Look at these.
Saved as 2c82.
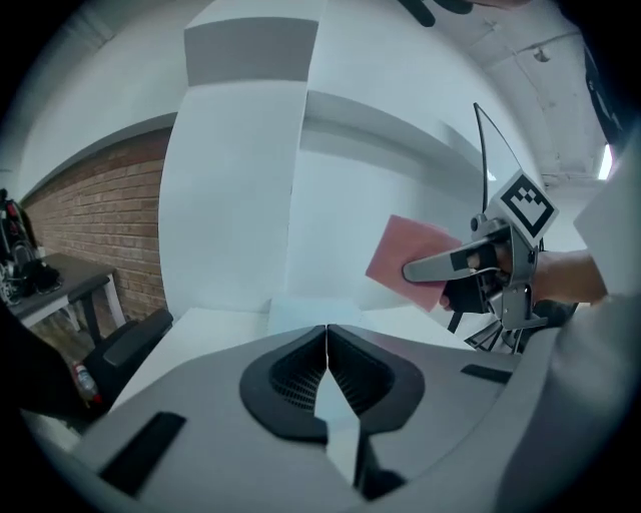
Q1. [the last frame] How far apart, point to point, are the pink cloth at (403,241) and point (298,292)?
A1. ~54.6 centimeters

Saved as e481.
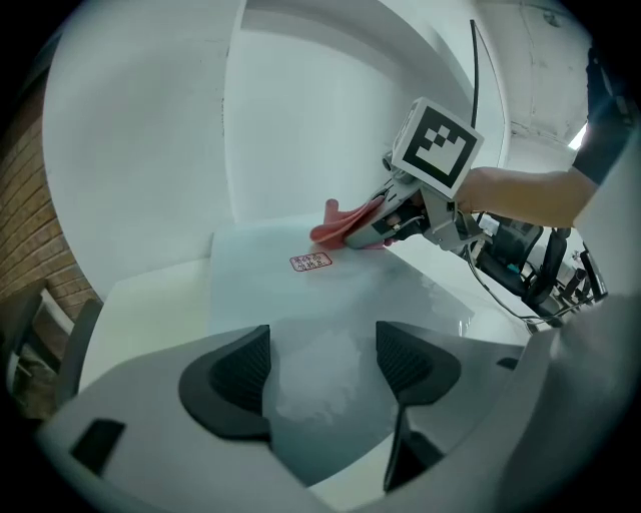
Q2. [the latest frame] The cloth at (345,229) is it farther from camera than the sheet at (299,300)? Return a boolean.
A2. true

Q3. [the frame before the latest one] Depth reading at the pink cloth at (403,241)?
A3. ~17.5 centimeters

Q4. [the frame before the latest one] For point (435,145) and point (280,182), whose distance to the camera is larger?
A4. point (435,145)

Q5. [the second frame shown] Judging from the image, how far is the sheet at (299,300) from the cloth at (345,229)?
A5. ~11.3 centimeters

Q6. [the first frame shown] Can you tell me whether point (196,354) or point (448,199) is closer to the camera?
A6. point (196,354)

